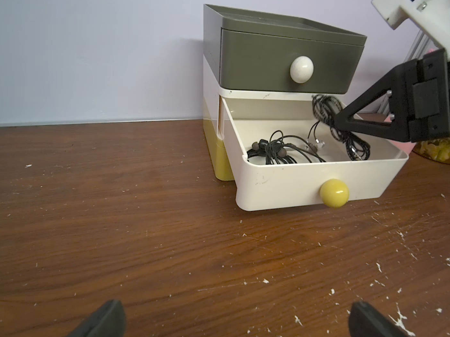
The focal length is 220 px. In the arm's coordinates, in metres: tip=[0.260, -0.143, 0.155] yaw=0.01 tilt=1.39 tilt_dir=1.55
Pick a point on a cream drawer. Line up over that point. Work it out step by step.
Cream drawer: at (283, 180)
Going straight down, the gripper lands: below the image
Error right in the image ≈ 0.047 m
Error up in the image ≈ 0.132 m
Image right, in the arm's axes = (cos(yaw), sin(yaw)) = (cos(0.01), sin(0.01)) = (1.000, 0.010)
Image up, in the arm's axes = (-sin(yaw), cos(yaw)) = (-0.010, 1.000)
Move = error right × image right + error up × image up = 0.047 × (1.000, 0.010) + 0.132 × (-0.010, 1.000) = (0.046, 0.132) m
Target = tip + move = (0.260, -0.143) + (0.046, 0.132) = (0.306, -0.011) m
Length of the move = √(0.046² + 0.132²) = 0.140 m
Already lined up (within 0.02 m)? 0.140 ≥ 0.02, so no
